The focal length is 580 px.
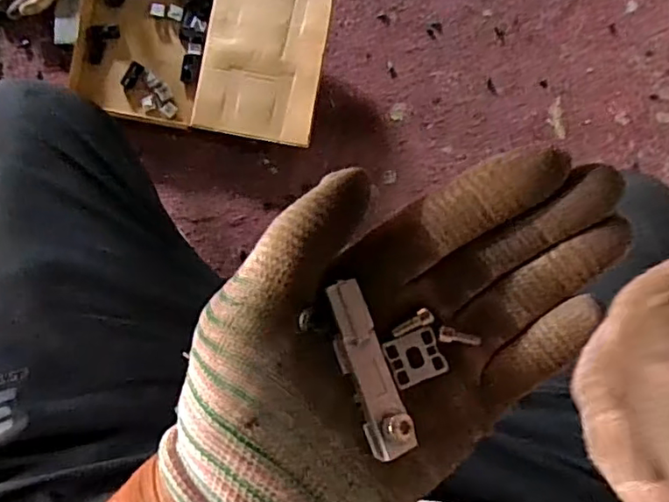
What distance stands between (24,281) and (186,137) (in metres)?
0.592

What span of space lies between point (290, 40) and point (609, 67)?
530 mm

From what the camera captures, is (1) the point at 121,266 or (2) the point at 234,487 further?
(1) the point at 121,266

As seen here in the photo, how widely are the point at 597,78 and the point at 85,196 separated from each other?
2.918ft

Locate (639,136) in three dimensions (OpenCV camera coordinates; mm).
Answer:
(487, -185, 996)

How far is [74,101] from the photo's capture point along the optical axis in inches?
16.63

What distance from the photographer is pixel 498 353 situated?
22.3 centimetres

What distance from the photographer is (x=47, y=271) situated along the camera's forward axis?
338 mm

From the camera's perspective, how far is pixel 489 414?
0.223 m

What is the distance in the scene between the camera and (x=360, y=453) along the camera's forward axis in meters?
0.202

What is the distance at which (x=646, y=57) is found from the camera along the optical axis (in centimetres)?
102.5

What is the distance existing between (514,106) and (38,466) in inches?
34.48

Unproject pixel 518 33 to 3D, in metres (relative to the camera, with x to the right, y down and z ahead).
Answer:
(0.295, -0.355, 0.986)

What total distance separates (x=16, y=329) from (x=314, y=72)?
0.638m

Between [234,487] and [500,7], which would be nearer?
[234,487]

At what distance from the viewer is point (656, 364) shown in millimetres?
148

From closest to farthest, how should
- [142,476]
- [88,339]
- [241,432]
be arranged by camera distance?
[241,432]
[142,476]
[88,339]

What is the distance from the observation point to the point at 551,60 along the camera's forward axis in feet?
3.246

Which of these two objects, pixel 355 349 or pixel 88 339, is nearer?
pixel 355 349

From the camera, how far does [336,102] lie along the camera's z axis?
91.9 centimetres

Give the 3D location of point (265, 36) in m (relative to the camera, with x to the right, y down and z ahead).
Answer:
(-0.107, -0.321, 0.863)

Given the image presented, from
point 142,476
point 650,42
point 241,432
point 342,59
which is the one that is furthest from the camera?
point 650,42

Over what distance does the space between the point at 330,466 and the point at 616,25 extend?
103.7 cm
